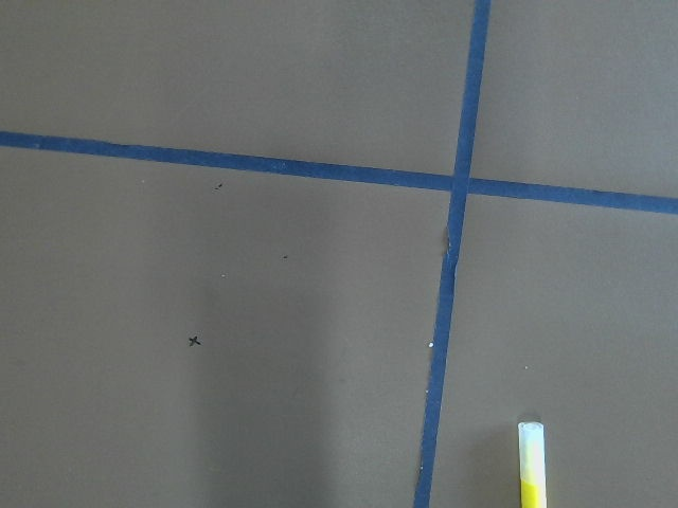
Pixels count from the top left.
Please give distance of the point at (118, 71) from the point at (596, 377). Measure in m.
0.374 metres
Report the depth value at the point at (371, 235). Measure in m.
0.322 metres
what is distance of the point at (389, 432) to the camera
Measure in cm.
32.7 centimetres
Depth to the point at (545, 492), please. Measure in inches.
12.7 inches
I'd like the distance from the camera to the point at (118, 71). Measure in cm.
32.5 centimetres
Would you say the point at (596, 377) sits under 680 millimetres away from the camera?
Yes
